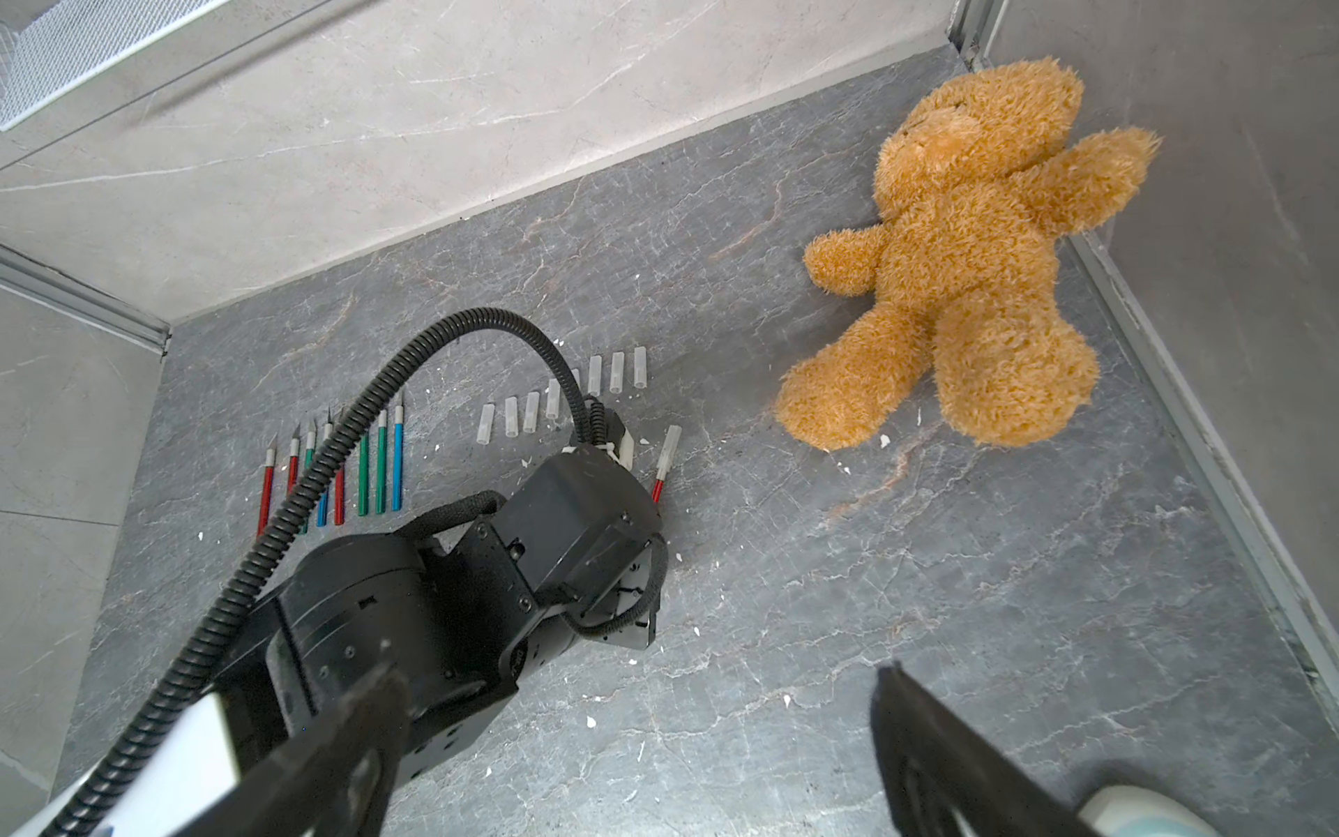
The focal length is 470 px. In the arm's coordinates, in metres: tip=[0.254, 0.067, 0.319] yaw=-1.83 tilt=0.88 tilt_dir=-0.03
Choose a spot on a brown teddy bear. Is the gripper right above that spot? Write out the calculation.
Brown teddy bear: pixel (983, 190)
Going straight down, the gripper lands at: (748, 640)
Offset right in the picture ≈ 0.197 m
Offset up in the picture ≈ 0.288 m
Picture right, in the arm's axes = (cos(yaw), sin(yaw)) = (cos(-1.83), sin(-1.83)) = (-0.256, -0.967)
Picture up, in the arm's axes = (-sin(yaw), cos(yaw)) = (0.967, -0.256)
Move = offset right * picture right + offset up * picture up = 0.197 * (-0.256, -0.967) + 0.288 * (0.967, -0.256) = (0.228, -0.264) m
New position = tip + move = (0.254, 0.067) + (0.228, -0.264) = (0.482, -0.197) m
Length of the move = sqrt(0.228^2 + (-0.264)^2) = 0.349 m
Lined up (within 0.02 m)? 0.349 >= 0.02, so no
